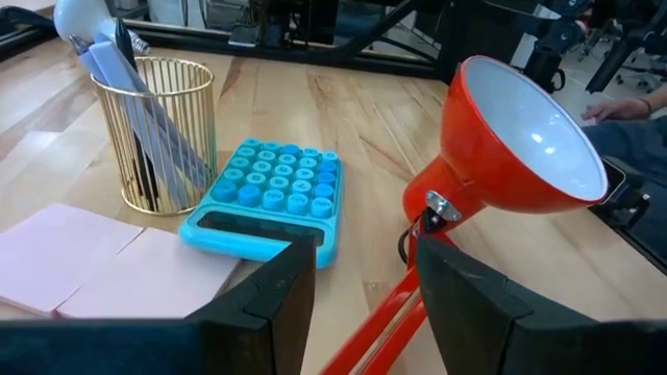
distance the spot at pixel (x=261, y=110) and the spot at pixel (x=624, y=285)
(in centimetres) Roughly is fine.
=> 42
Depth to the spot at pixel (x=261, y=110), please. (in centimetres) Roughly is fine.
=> 45
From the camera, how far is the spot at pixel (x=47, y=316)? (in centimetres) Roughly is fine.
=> 19
